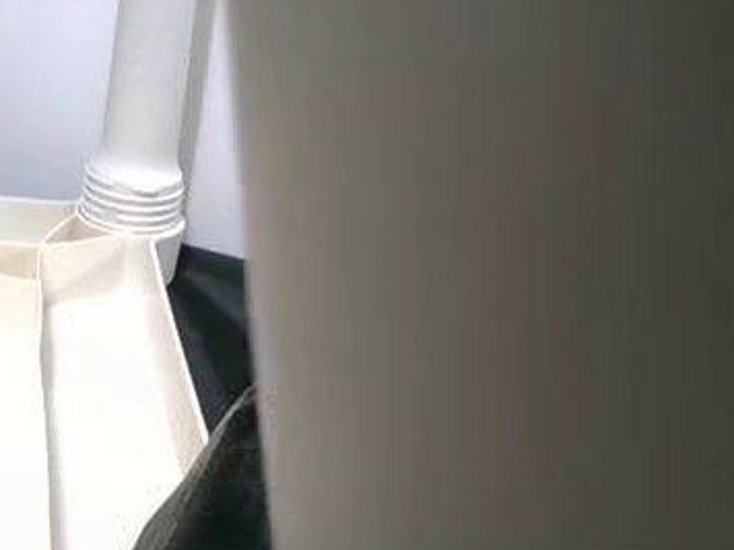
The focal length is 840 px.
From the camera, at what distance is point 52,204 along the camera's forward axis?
0.43 metres

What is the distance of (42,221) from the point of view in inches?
17.85

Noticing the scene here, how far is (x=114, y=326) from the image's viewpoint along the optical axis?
43.8cm

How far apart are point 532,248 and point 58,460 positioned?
12.78 inches

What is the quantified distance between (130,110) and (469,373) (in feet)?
1.37

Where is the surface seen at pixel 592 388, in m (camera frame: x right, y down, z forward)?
(0.015, 0.007, 0.053)

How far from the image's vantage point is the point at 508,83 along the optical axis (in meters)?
0.05

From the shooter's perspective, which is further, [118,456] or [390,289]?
[118,456]

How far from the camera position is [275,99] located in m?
0.06

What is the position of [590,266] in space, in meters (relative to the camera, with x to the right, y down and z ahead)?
(0.014, -0.001, 0.051)

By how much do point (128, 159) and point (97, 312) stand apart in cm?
8.1

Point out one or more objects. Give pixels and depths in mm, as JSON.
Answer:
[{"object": "thick white table leg", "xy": [648, 305], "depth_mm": 51}]

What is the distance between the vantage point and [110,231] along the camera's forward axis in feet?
1.52

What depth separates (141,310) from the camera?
1.505 ft

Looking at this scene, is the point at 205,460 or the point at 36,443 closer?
the point at 205,460

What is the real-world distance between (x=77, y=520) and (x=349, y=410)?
0.28 metres

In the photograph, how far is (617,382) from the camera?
5.3cm

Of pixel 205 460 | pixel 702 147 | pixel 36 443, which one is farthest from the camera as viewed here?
pixel 36 443
